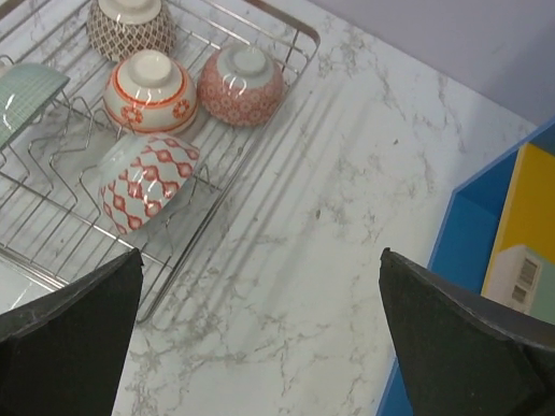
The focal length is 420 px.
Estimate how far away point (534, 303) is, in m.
0.35
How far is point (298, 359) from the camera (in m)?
0.46
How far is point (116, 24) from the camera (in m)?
0.50
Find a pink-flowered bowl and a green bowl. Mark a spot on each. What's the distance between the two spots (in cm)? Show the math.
Pink-flowered bowl: at (241, 80), depth ≈ 49.8 cm
Green bowl: at (6, 102), depth ≈ 38.2 cm
Gap in the image plane ≈ 21.5 cm
Depth gap = 49.8 − 38.2 = 11.6 cm
Total distance = √(gap in the image plane² + depth gap²) = √(21.5² + 11.6²) = 24.4 cm
